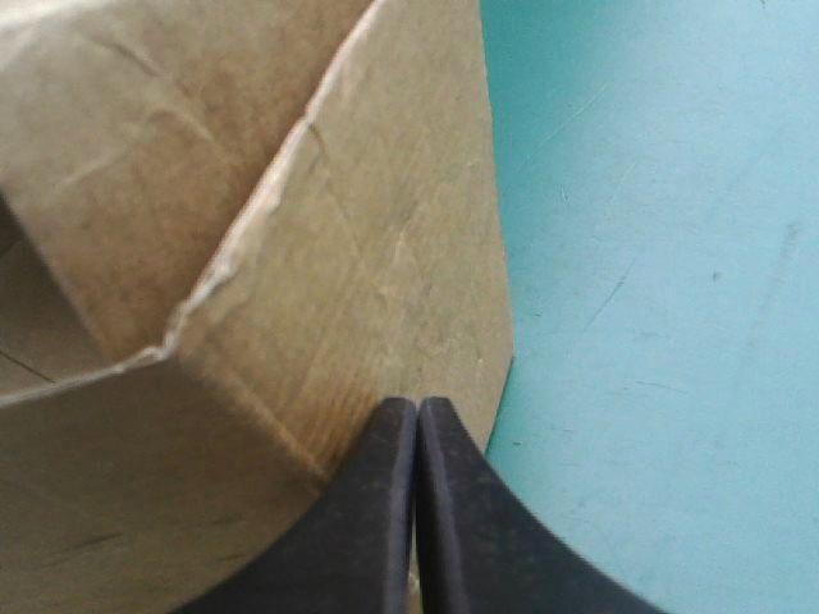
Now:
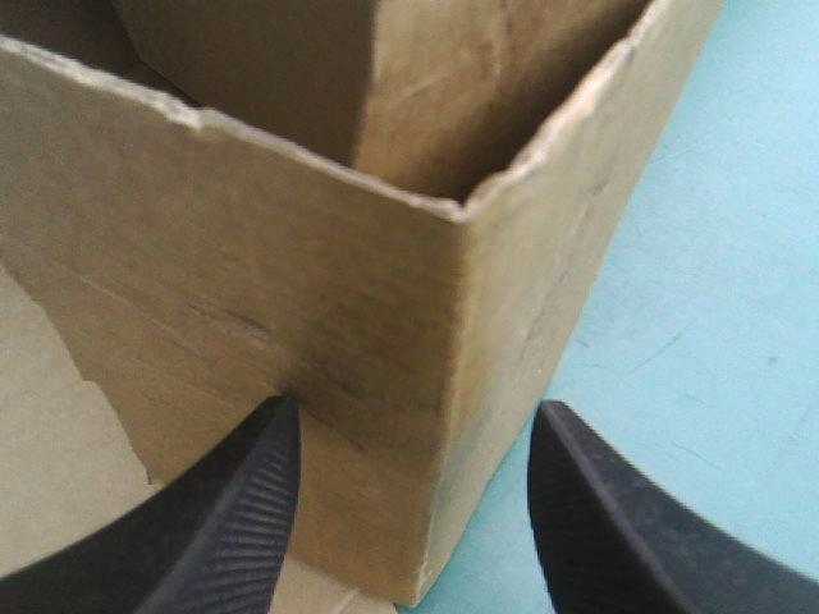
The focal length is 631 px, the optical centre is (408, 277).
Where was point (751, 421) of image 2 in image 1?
[708, 339]
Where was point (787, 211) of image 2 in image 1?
[698, 130]
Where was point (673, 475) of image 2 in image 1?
[646, 411]
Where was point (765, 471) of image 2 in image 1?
[732, 382]
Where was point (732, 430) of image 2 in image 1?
[692, 353]
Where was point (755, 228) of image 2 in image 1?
[671, 155]
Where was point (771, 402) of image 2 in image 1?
[722, 316]
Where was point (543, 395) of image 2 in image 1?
[510, 374]
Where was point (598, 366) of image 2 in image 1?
[554, 331]
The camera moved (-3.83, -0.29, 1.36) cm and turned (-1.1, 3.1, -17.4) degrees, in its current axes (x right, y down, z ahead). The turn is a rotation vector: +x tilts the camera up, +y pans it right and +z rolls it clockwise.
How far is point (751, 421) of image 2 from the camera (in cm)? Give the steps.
In image 1: (708, 339)
Lens distortion: small
With the camera's turn undone = (708, 339) rotated by (1.1, -3.1, 17.4) degrees = (638, 405)
Parallax in x = 638 - 751 = -113 px
Pixels from centre = 638 - 408 = 230 px
Depth = (focal length × move right - pixels from centre × move ahead) / parallax = (631 × (-3.83) - 230 × 1.36) / (-113) = (-2416.73 - 312.8) / (-113) = -2729.53 / (-113) = 24.2 cm
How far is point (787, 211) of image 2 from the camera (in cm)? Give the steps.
In image 1: (698, 130)
Lens distortion: small
With the camera's turn undone = (698, 130) rotated by (1.1, -3.1, 17.4) degrees = (690, 208)
Parallax in x = 690 - 787 = -97 px
Pixels from centre = 690 - 408 = 282 px
Depth = (focal length × move right - pixels from centre × move ahead) / parallax = (631 × (-3.83) - 282 × 1.36) / (-97) = (-2416.73 - 383.52) / (-97) = -2800.25 / (-97) = 28.9 cm
